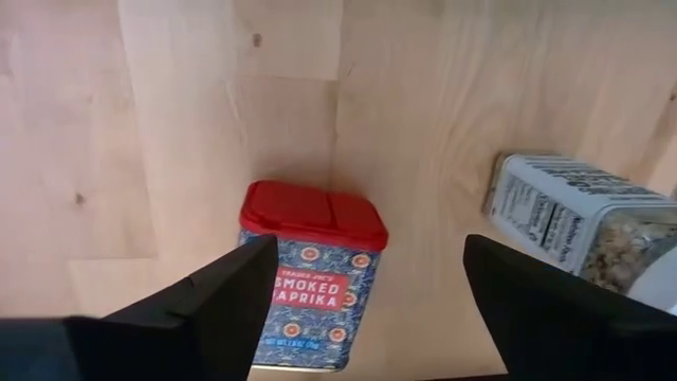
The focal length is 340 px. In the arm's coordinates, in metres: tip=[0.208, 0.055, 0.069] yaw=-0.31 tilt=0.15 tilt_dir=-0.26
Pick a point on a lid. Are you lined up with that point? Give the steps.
Lid: at (302, 213)
Spot straight below the gripper: (337, 179)
Error right in the picture: about -0.021 m
Error up in the picture: about -0.005 m
Picture right, in the arm's axes = (cos(yaw), sin(yaw)) = (cos(-0.31), sin(-0.31)) = (0.952, -0.305)
Picture up, in the arm's axes = (-sin(yaw), cos(yaw)) = (0.305, 0.952)
Move = error right * picture right + error up * picture up = -0.021 * (0.952, -0.305) + (-0.005) * (0.305, 0.952) = (-0.022, 0.002) m
Goal = tip + move = (0.208, 0.055) + (-0.022, 0.002) = (0.186, 0.057) m
Length of the move = sqrt((-0.022)^2 + 0.002^2) = 0.022 m
Lined up (within 0.02 m)? 0.022 >= 0.02, so no
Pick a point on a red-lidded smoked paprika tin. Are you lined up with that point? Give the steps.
Red-lidded smoked paprika tin: at (325, 223)
Spot straight below the gripper: (337, 179)
Error right in the picture: about -0.011 m
Error up in the picture: about -0.007 m
Picture right, in the arm's axes = (cos(yaw), sin(yaw)) = (cos(-0.31), sin(-0.31)) = (0.952, -0.305)
Picture up, in the arm's axes = (-sin(yaw), cos(yaw)) = (0.305, 0.952)
Move = error right * picture right + error up * picture up = -0.011 * (0.952, -0.305) + (-0.007) * (0.305, 0.952) = (-0.013, -0.003) m
Goal = tip + move = (0.208, 0.055) + (-0.013, -0.003) = (0.195, 0.052) m
Length of the move = sqrt((-0.013)^2 + (-0.003)^2) = 0.013 m
Lined up (within 0.02 m)? 0.013 < 0.02, so yes
